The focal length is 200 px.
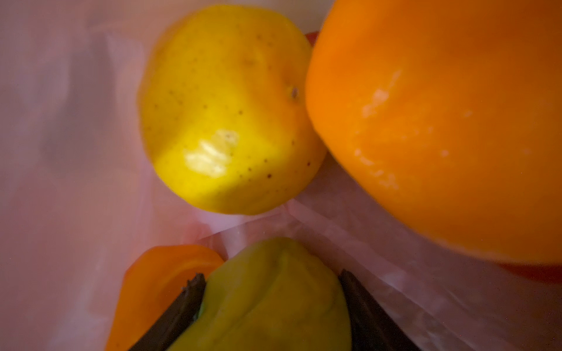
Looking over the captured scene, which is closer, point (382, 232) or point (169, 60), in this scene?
point (169, 60)

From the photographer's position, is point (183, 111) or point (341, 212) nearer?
point (183, 111)

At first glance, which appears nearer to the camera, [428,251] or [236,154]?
[236,154]

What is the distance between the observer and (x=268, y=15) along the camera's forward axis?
65 mm

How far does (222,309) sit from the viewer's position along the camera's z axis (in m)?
0.069

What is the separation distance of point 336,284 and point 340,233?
0.024 m

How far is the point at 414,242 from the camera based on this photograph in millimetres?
85

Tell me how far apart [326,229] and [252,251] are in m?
0.043

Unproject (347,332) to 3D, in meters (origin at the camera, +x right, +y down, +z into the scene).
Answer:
(0.028, 0.058, 0.075)

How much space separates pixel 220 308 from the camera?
0.069 metres

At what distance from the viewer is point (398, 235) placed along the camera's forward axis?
8.9 cm

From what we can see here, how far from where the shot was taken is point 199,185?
68mm

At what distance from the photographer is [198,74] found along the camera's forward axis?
6.0cm

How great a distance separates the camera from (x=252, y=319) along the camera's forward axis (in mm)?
64

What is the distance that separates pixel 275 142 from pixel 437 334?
0.099m

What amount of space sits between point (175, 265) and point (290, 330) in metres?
0.086

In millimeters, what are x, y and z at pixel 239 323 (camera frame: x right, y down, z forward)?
(-11, 47, 64)
